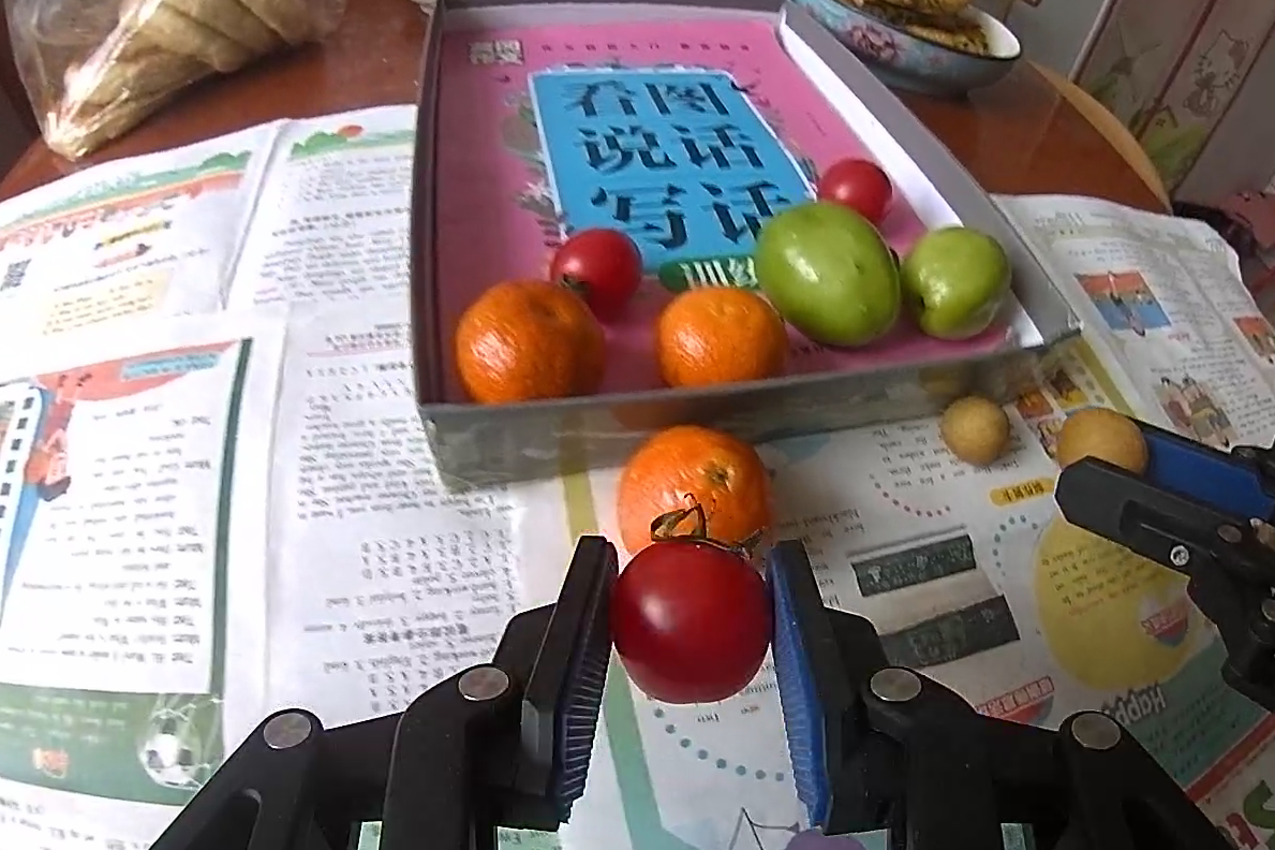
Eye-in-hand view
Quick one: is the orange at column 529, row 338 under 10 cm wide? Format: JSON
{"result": true}
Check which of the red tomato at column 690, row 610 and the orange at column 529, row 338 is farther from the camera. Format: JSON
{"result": "orange"}
